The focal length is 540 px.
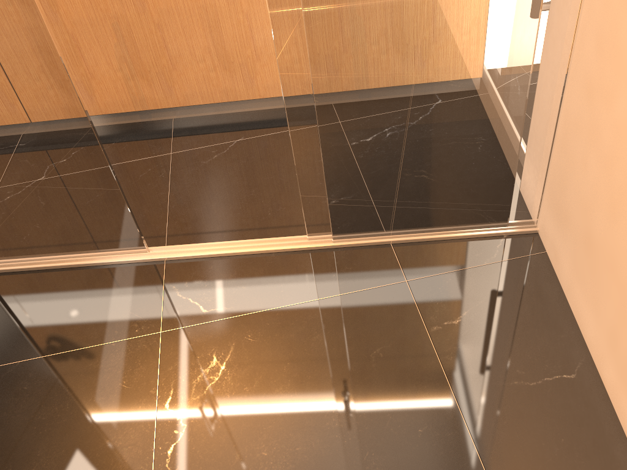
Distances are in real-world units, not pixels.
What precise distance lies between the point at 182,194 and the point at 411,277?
130cm

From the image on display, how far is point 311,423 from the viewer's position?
1779mm

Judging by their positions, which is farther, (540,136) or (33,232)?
(33,232)

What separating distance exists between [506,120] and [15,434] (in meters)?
2.06

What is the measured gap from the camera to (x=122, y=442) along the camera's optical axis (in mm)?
1811

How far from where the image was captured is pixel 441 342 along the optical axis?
1954 millimetres

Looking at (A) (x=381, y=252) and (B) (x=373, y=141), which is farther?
(A) (x=381, y=252)

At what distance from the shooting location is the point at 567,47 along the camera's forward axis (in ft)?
5.84

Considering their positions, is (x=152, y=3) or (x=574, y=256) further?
(x=152, y=3)

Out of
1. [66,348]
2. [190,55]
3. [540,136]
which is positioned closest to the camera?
[540,136]

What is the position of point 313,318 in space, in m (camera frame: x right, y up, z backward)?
(0.00, -0.32, -2.11)

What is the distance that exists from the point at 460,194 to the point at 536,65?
57 cm

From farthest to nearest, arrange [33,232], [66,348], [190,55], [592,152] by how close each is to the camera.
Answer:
[190,55] > [33,232] > [66,348] > [592,152]

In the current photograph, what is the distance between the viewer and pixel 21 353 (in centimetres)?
215

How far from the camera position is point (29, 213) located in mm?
2344

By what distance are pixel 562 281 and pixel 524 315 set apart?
22 centimetres

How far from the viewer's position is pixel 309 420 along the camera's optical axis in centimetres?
179

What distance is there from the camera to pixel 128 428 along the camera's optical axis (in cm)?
185

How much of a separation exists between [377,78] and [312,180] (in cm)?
51

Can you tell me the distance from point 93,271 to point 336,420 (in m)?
1.35

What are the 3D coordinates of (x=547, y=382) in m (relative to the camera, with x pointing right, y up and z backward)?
(0.77, -0.49, -1.79)

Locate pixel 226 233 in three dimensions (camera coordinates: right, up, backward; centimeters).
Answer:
(-41, 1, -255)

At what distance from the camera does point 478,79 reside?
186 centimetres
